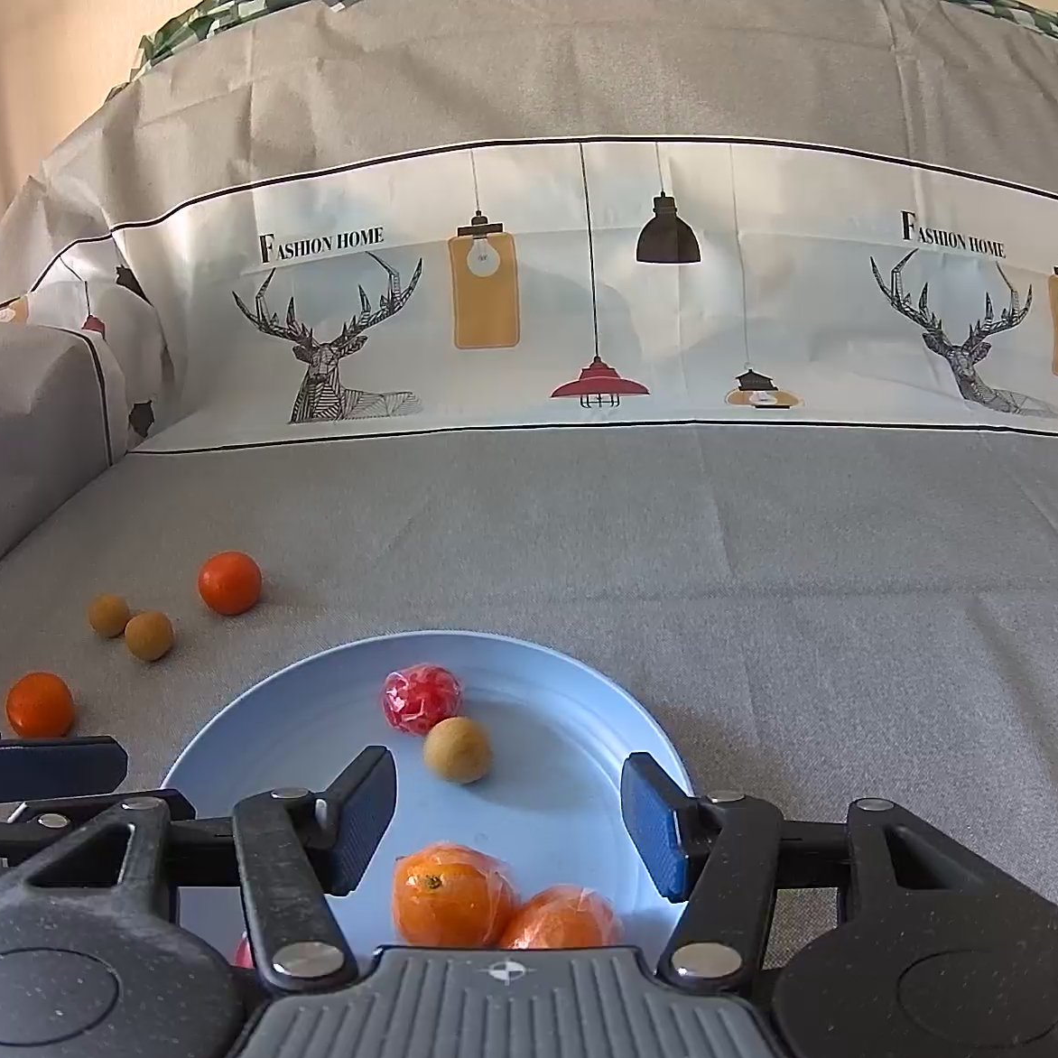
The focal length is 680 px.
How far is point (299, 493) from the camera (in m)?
0.463
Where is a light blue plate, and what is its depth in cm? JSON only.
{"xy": [562, 727], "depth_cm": 26.7}
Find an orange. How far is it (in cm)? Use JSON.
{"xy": [452, 898], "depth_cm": 18.2}
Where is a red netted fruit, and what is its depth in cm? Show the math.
Pixel: (422, 694)
Endpoints: (383, 711), (460, 687)
Size in pixels = √((460 - 383)² + (711 - 687)²) = 81 px
Real size ≈ 3.2 cm
Distance from the camera = focal length × real size / size in pixels = 680 × 3.2 / 81 = 26.9 cm
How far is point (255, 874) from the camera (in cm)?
7.3
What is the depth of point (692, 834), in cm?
9.1
